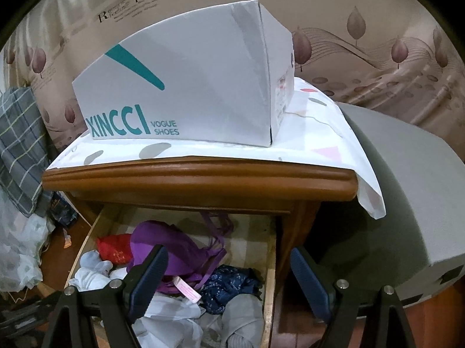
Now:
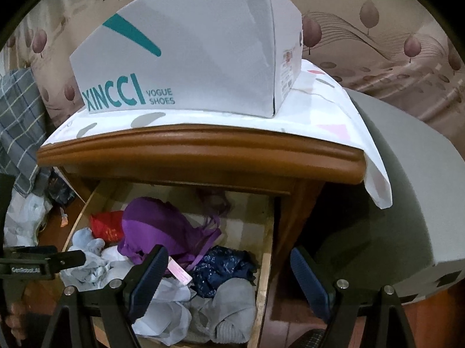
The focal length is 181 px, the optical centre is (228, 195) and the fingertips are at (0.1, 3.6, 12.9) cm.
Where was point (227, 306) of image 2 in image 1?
[237, 320]
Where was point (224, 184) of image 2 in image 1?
[227, 207]
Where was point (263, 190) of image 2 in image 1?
[264, 210]
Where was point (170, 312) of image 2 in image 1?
[182, 329]
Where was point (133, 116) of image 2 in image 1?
[139, 145]
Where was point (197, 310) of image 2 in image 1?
[206, 326]
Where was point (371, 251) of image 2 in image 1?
[370, 259]
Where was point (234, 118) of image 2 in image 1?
[236, 148]
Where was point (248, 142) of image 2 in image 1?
[249, 171]
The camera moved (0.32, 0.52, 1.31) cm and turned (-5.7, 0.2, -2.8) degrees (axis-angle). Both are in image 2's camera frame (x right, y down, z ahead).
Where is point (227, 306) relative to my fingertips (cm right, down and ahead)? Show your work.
Match in image 1: (237, 320)
Lens distortion: too large to triangulate
Estimated depth ≈ 16.2 cm
Right of the camera ≈ 0.0 cm
Down from the camera ≈ 11.6 cm
Offset = (right, down, depth) - fingertips = (0.0, 11.6, 16.2) - (0.1, 3.6, 12.9) = (-0.1, 8.0, 3.3) cm
Between the fingers? no
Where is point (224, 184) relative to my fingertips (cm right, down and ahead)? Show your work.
Match in image 1: (227, 207)
Lens distortion: small
Corrected for the turn = (227, 207) rotated by (5.7, -0.2, 2.8) degrees = (226, 189)
Parallax in y = 189 - 184 = 5 px, too small to triangulate
Estimated depth ≈ 18.9 cm
Right of the camera = (x - centre x) × depth / focal length = (224 - 228) × 18.9 / 181 = -0.4 cm
Down from the camera = (y - centre y) × depth / focal length = (184 - 195) × 18.9 / 181 = -1.1 cm
Offset = (right, down, depth) - fingertips = (-0.4, -1.1, 18.9) - (0.1, 3.6, 12.9) = (-0.5, -4.7, 6.0) cm
Between the fingers? no
